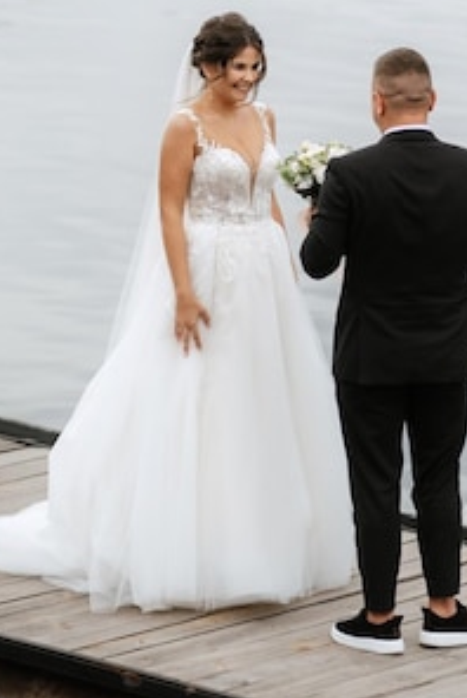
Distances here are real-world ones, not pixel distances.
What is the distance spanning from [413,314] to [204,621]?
1.79 m

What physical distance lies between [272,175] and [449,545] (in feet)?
5.40

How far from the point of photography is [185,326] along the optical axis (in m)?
17.2

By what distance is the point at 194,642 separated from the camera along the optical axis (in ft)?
55.4

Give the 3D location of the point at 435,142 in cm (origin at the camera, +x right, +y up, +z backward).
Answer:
(70, 72, -1599)

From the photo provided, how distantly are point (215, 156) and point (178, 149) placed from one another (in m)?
0.15

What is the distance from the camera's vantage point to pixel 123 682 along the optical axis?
16.3 meters

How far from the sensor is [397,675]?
54.0 ft

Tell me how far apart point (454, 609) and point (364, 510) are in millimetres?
600

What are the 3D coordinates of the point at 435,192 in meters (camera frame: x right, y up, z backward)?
(0.70, 0.54, -15.90)

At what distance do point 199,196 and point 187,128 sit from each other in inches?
13.3

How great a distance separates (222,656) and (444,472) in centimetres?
106

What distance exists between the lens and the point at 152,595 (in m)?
17.3

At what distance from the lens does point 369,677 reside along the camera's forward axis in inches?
646

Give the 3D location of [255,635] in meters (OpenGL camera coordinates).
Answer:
(0.08, -1.06, -17.05)

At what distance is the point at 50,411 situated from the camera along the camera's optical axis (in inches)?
980

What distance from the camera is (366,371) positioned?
634 inches

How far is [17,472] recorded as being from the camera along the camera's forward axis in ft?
65.7
